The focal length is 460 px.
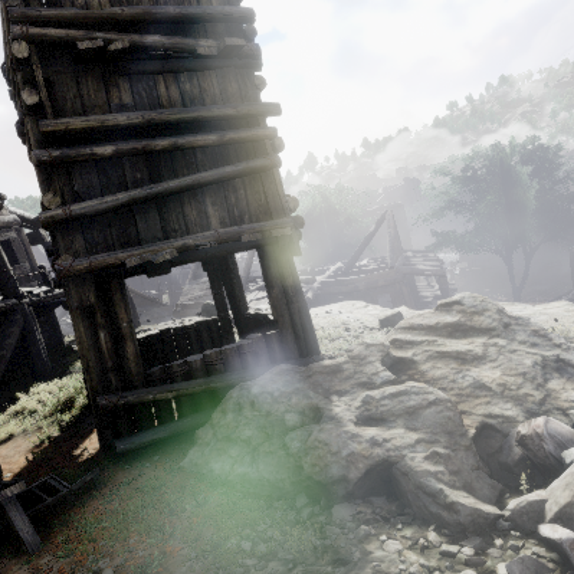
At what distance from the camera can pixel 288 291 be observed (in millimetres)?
8074

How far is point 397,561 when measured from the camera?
370 cm

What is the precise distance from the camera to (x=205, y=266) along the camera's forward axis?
10733mm

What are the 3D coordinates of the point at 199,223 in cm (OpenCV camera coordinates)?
(-138, -98, 726)

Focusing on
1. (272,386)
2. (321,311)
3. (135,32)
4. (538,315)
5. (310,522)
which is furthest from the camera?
(321,311)

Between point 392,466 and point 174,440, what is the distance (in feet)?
12.0

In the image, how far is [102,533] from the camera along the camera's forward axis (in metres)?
4.69

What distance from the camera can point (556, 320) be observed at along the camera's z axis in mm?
8915

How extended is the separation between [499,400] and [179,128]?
5.83 m

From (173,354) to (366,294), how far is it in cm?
1694

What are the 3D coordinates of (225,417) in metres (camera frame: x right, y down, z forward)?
(-0.83, 1.77, 6.10)

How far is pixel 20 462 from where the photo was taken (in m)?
7.33

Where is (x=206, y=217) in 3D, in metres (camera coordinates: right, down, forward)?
(-1.28, -1.08, 7.32)

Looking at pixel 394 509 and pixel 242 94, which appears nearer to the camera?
pixel 394 509

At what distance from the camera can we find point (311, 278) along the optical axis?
25.9 m

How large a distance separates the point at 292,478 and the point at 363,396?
1234mm

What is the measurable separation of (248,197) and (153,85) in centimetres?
216

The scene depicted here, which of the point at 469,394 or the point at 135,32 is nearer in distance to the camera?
the point at 469,394

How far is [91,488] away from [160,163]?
468cm

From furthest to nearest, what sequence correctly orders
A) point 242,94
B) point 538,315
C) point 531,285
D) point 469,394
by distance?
point 531,285, point 538,315, point 242,94, point 469,394

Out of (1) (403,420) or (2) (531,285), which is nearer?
(1) (403,420)

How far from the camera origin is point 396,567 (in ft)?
12.0

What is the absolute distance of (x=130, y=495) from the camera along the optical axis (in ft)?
18.0
